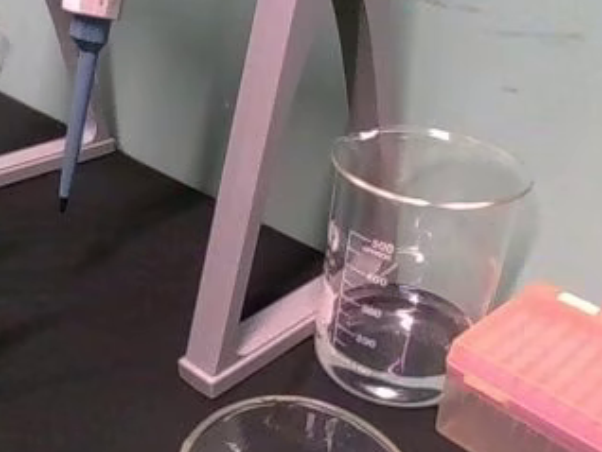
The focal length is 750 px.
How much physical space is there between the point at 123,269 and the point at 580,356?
26.9 cm

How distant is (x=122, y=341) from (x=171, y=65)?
0.799ft

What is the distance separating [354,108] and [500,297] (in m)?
0.14

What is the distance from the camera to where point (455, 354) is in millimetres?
343

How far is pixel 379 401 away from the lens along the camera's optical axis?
37.5 centimetres

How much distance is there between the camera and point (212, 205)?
562mm

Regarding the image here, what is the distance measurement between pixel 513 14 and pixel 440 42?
0.143 ft

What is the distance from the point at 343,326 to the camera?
367 mm

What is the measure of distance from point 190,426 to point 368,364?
0.301 feet

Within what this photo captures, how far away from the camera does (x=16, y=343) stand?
15.32 inches

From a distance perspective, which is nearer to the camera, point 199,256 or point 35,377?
point 35,377

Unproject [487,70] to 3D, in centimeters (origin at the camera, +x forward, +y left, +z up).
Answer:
(39.6, -9.5, 8.0)

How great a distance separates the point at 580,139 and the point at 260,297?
0.20 meters

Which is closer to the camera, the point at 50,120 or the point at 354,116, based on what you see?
the point at 354,116

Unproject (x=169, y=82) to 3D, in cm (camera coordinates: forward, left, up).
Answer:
(56.7, 10.1, 10.9)

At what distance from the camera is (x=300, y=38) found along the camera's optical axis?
12.76 inches

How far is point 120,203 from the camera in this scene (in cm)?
54.5

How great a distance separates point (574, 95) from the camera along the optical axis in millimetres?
370

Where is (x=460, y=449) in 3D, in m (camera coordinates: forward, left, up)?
(0.356, -0.075, -0.106)

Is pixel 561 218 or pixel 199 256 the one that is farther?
pixel 199 256

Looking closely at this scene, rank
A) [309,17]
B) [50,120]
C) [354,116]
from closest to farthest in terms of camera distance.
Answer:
[309,17] → [354,116] → [50,120]

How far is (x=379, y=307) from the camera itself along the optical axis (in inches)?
13.84

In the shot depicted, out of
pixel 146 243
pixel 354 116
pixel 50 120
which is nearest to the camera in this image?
pixel 354 116
